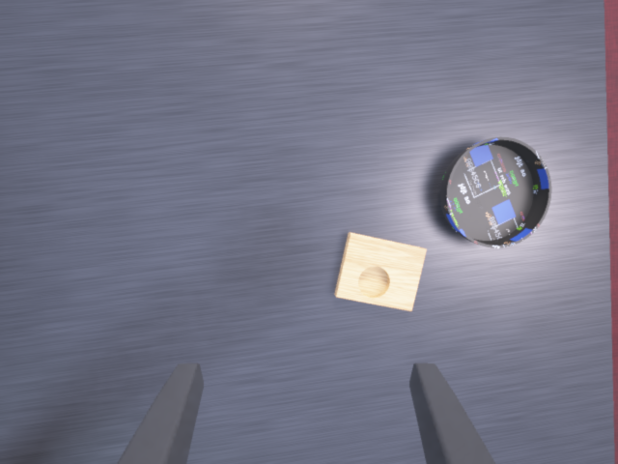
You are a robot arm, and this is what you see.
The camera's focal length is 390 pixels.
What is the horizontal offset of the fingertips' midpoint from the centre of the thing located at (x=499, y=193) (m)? 0.209 m
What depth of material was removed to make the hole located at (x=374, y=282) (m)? 0.009 m
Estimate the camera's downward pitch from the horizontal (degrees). 82°
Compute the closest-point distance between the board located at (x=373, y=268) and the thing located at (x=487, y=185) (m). 0.032 m
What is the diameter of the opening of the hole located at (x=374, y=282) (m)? 0.031 m
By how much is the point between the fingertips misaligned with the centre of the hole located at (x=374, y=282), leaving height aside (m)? 0.090 m
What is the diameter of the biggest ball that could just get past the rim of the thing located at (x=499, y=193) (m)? 0.098 m
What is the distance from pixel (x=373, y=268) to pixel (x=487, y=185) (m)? 0.137 m
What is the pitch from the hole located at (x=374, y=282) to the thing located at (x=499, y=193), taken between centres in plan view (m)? 0.142 m
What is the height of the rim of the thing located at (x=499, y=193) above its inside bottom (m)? 0.019 m
